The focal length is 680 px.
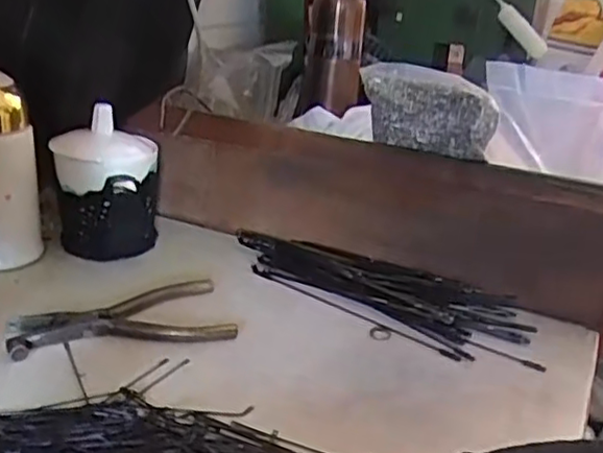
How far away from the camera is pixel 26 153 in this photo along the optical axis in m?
0.57

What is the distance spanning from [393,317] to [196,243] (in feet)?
0.73

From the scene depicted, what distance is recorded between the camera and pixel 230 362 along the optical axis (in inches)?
18.57

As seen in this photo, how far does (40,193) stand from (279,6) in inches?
20.27

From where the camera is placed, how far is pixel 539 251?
56.2cm

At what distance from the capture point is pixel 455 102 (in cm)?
57.0

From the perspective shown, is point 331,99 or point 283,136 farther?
point 331,99

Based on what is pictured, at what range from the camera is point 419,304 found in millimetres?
542

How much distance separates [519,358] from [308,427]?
18.6 cm

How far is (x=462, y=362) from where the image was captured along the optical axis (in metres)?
0.50

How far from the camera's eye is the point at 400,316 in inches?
21.19

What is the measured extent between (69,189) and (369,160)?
263 millimetres

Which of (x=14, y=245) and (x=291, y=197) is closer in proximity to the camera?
(x=14, y=245)

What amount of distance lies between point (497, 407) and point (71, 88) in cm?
46.1

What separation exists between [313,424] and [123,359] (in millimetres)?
141

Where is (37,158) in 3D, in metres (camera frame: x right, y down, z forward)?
(-0.225, -0.058, 0.578)

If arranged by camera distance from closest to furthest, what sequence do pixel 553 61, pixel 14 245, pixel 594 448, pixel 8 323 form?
pixel 594 448 < pixel 8 323 < pixel 14 245 < pixel 553 61

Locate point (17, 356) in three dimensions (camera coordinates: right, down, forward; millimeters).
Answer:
(-191, 87, 458)

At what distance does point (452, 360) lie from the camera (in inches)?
19.66

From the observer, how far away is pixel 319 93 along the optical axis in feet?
2.62

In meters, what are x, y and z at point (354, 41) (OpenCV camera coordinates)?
(0.057, -0.200, 0.734)

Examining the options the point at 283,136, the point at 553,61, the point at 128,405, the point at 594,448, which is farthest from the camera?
the point at 553,61

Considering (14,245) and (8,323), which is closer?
(8,323)
